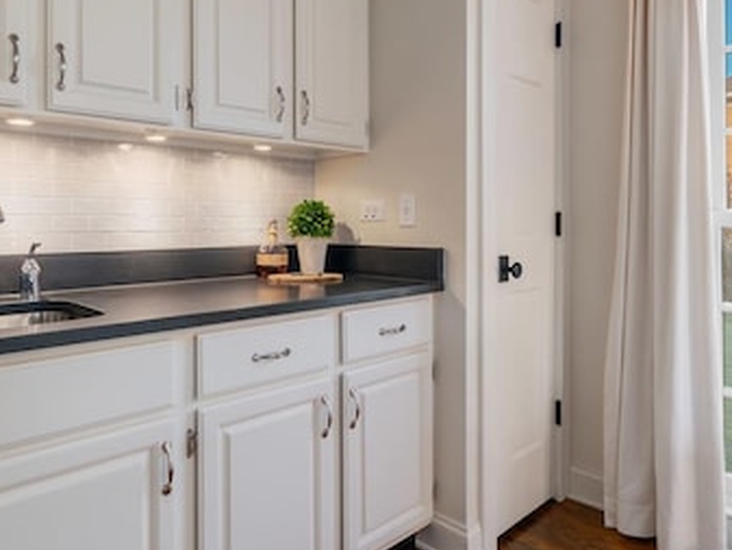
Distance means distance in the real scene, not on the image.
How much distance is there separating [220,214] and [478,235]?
98cm

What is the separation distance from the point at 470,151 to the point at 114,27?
1.19 metres

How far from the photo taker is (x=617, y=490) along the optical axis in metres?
2.30

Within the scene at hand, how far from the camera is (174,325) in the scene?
1323mm

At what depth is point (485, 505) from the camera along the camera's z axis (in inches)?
82.6

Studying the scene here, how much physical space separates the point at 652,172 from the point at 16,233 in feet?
7.14

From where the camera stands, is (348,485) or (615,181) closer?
(348,485)

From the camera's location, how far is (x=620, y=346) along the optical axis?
225cm

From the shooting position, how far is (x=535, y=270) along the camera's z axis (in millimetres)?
2377

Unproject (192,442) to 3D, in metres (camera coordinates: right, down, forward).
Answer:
(-0.43, 0.40, 1.40)

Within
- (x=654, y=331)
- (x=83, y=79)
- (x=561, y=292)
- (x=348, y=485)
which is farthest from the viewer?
(x=561, y=292)

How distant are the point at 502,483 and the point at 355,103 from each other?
1.57 m

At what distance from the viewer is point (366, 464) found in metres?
1.86

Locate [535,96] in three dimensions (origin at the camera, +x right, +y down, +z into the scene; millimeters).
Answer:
(693, -740, 2294)

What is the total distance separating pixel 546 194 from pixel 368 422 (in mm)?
1236

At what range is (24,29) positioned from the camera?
1.33 m

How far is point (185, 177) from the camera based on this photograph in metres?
2.03

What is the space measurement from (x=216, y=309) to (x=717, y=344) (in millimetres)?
1711

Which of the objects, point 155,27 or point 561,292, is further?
point 561,292

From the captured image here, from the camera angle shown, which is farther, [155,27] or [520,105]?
[520,105]

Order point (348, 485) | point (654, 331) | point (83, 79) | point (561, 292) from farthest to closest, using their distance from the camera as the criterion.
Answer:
point (561, 292) > point (654, 331) > point (348, 485) > point (83, 79)

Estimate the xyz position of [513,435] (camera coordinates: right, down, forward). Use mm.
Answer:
(575, 620, 2310)

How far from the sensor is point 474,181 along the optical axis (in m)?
1.98
